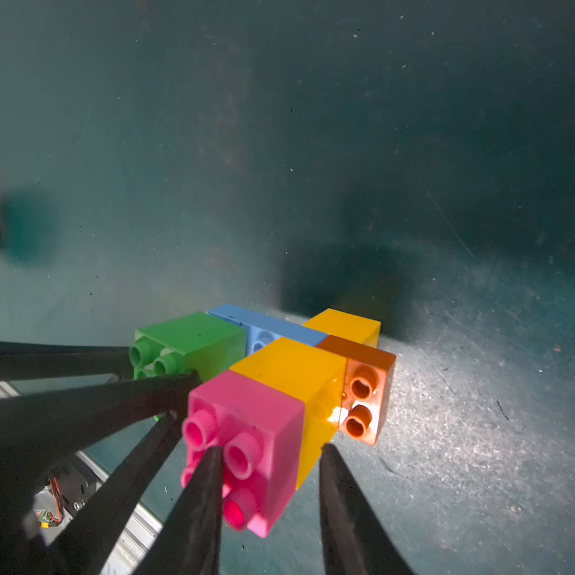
Operator: Could you tell me the side and height adjustment to line the gripper up with the pink brick near 244,403? Answer in a sentence.
Robot: Along its own axes, the gripper should go toward the pink brick near 244,403 by 0.6 cm to the left and 1.5 cm up.
Operator: How deep is the pink brick near 244,403 relative to the fingertips, in the gripper's pointing direction? Answer in a sentence.
Robot: Depth-wise, along the approach, the pink brick near 244,403 lies in front of the fingers by 0.9 cm.
